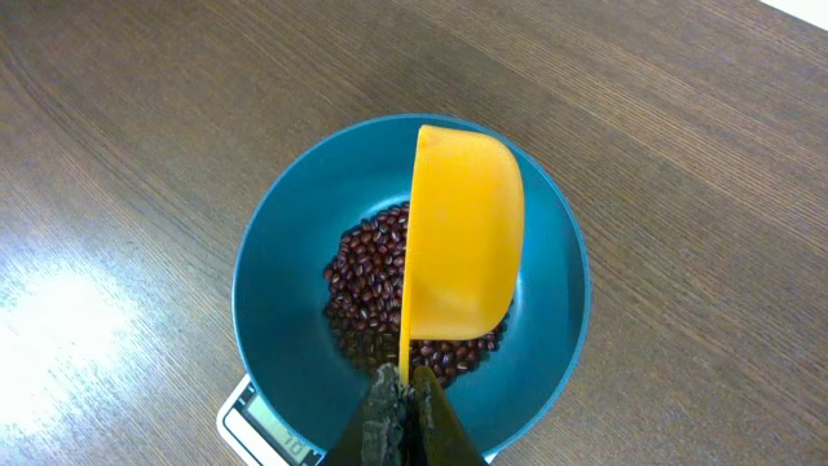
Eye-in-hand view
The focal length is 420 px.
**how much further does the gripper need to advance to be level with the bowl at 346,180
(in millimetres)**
165

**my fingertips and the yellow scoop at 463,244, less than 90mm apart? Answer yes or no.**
yes

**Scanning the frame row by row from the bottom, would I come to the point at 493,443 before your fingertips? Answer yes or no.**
yes

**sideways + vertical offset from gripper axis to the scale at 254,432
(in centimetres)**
left 10.2, down 16.0

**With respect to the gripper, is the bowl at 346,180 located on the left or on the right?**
left

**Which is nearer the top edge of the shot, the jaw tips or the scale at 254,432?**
the jaw tips

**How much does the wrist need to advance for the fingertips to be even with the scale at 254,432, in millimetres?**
120

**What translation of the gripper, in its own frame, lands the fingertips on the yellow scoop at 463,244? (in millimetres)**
right 13, up 26, forward 20

